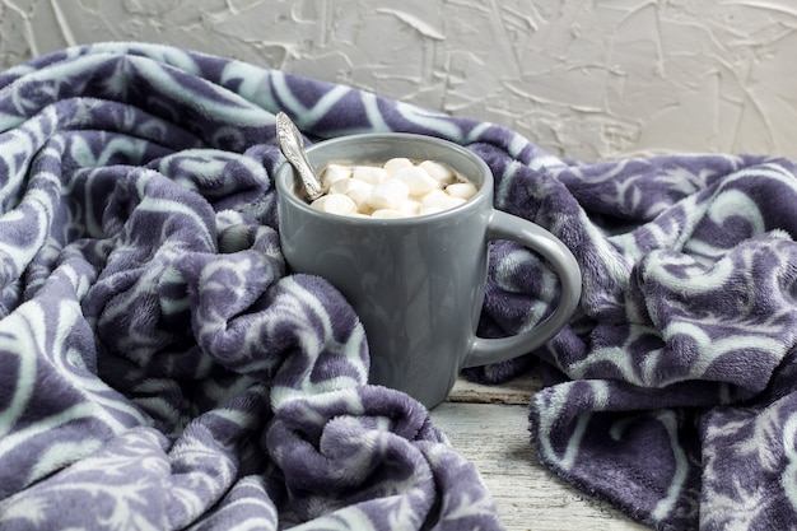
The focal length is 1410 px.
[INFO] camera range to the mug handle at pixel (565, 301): 56.9 centimeters
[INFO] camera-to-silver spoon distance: 57.7 centimeters
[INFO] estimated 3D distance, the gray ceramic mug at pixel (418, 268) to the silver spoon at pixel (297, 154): 7.5 centimeters
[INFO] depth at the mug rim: 54.5 centimeters
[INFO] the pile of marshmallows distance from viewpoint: 56.0 centimeters
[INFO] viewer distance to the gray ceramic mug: 54.3 centimeters
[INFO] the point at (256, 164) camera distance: 65.9 centimeters
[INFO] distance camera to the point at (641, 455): 56.0 centimeters
